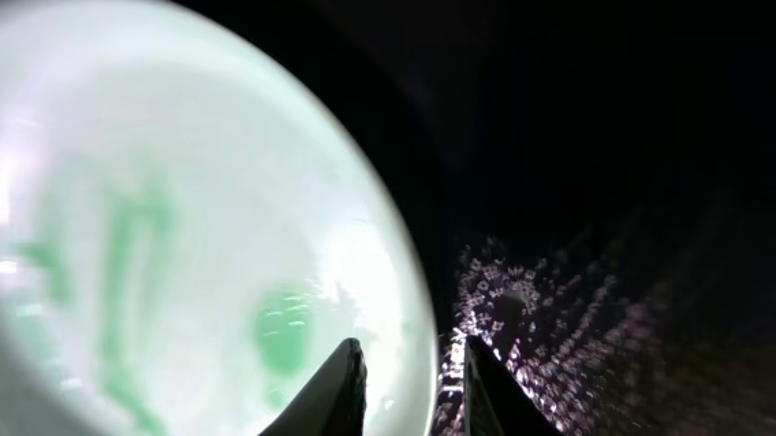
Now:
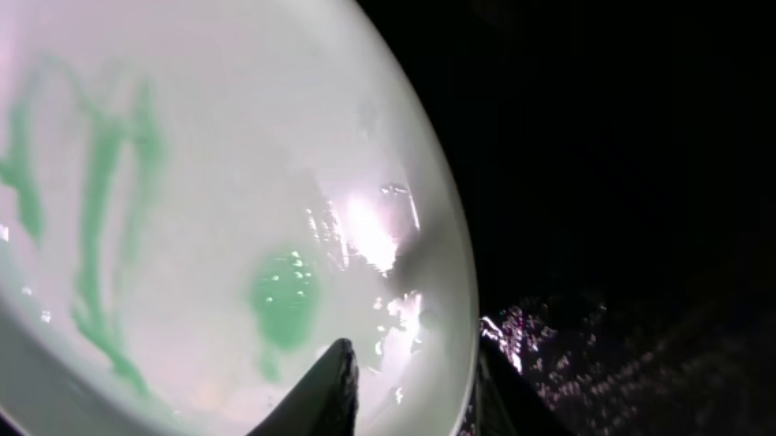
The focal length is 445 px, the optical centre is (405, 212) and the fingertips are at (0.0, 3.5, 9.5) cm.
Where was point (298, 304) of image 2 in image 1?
[294, 333]
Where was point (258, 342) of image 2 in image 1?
[261, 373]
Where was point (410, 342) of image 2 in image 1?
[392, 353]
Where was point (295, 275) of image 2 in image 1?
[289, 308]
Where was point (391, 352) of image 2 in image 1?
[377, 366]
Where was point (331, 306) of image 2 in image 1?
[322, 331]
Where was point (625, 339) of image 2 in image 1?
[557, 322]
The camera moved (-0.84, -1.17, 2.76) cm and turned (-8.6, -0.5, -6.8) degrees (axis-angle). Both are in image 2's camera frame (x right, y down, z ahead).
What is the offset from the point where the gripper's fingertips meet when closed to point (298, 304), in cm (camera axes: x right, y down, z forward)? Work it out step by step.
In image 1: (294, 333)
Lens distortion: small
Without the rotation = (294, 333) rotated by (8.6, 0.5, 6.8) degrees = (292, 250)
Shift in y = 250 - 304 = -54 px
Pixels from centre = 250 - 212 = 38 px
Depth = (focal length * move down - pixels from centre * move ahead) / shift = (445 * (-1.17) - 38 * 2.76) / (-54) = (-520.65 - 104.88) / (-54) = -625.53 / (-54) = 11.6 cm
Right of the camera = (x - centre x) * depth / focal length = (298 - 405) * 11.6 / 445 = -2.8 cm
Down from the camera = (y - centre y) * depth / focal length = (304 - 212) * 11.6 / 445 = 2.4 cm
From the fingertips = (right, down, depth) - fingertips = (-2.8, 2.4, 11.6) - (0.0, 3.5, 9.5) = (-2.8, -1.1, 2.1) cm
If I closed now, would that point be between the fingertips? no
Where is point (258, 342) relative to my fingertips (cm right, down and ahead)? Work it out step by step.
In image 1: (261, 373)
Lens distortion: small
Without the rotation = (261, 373) rotated by (8.6, 0.5, 6.8) degrees = (257, 284)
Shift in y = 284 - 342 = -58 px
Pixels from centre = 284 - 212 = 72 px
Depth = (focal length * move down - pixels from centre * move ahead) / shift = (445 * (-1.17) - 72 * 2.76) / (-58) = (-520.65 - 198.72) / (-58) = -719.37 / (-58) = 12.4 cm
Right of the camera = (x - centre x) * depth / focal length = (258 - 405) * 12.4 / 445 = -4.1 cm
Down from the camera = (y - centre y) * depth / focal length = (342 - 212) * 12.4 / 445 = 3.6 cm
From the fingertips = (right, down, depth) - fingertips = (-4.1, 3.6, 12.4) - (0.0, 3.5, 9.5) = (-4.1, 0.1, 2.9) cm
If I closed now, would that point be between the fingertips? no
